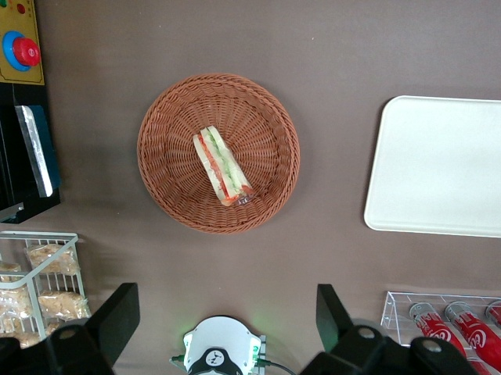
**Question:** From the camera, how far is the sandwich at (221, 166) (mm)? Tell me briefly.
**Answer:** The distance between the lens and the sandwich at (221, 166) is 510 mm.

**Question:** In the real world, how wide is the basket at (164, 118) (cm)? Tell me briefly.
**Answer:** The width across the basket at (164, 118) works out to 29.2 cm.

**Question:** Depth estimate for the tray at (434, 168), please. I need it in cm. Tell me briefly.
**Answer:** The z-distance from the camera to the tray at (434, 168) is 58.1 cm.

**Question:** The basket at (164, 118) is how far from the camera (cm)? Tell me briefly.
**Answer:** The distance between the lens and the basket at (164, 118) is 55.0 cm.

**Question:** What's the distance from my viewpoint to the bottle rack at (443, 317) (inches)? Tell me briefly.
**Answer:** The estimated depth of the bottle rack at (443, 317) from the camera is 26.9 in.

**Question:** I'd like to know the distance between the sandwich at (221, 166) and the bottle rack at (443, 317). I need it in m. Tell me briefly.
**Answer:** The distance from the sandwich at (221, 166) to the bottle rack at (443, 317) is 0.609 m.

